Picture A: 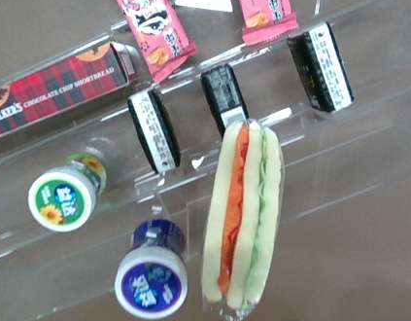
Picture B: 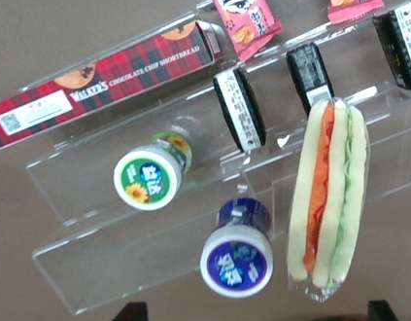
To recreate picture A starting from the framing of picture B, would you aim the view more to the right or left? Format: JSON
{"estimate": "right"}
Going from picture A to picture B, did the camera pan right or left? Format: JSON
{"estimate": "left"}
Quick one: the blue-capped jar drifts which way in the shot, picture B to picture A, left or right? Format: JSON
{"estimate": "left"}
